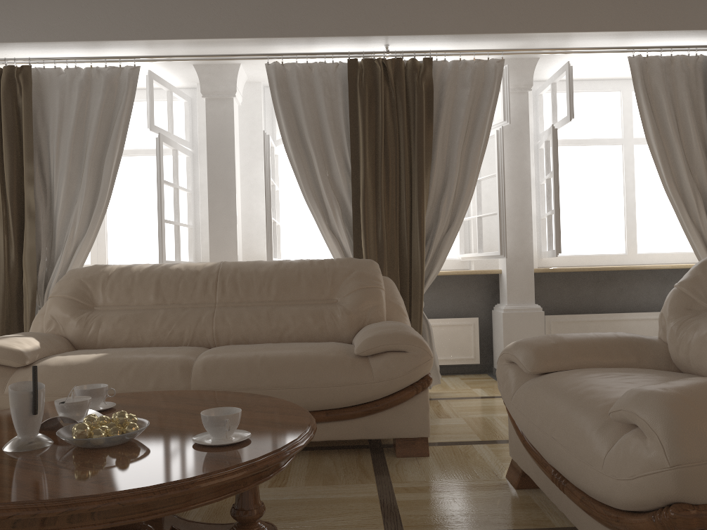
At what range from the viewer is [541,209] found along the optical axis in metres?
4.91

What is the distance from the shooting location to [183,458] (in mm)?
1462

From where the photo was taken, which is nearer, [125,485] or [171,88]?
[125,485]

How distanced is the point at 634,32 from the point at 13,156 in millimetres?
4055

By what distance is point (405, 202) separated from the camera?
4.03 m

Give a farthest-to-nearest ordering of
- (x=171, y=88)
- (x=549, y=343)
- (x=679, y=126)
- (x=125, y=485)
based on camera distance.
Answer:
(x=171, y=88) > (x=679, y=126) > (x=549, y=343) > (x=125, y=485)

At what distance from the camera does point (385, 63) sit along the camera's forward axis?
4006 mm

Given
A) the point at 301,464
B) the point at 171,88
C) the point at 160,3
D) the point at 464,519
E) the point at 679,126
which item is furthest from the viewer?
the point at 171,88

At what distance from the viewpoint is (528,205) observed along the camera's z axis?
14.7 feet

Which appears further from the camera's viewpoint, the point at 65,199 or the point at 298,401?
the point at 65,199

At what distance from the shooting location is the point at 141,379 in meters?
2.67

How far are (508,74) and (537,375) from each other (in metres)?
2.76

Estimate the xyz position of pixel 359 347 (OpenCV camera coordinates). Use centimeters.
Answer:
(3, 36, 274)

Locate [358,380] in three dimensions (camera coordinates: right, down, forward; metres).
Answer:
(0.02, 0.50, 2.68)

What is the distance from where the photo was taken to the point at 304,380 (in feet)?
8.79

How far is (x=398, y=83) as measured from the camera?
405 centimetres

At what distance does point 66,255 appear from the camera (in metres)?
4.04

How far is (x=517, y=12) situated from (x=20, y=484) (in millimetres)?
3781

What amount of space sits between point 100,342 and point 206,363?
806 millimetres

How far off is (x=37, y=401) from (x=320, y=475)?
1248 mm

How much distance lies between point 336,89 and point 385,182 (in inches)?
27.7

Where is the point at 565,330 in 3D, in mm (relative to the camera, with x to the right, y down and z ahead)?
(1612, 503, 4739)

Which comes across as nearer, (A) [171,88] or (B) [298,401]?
(B) [298,401]
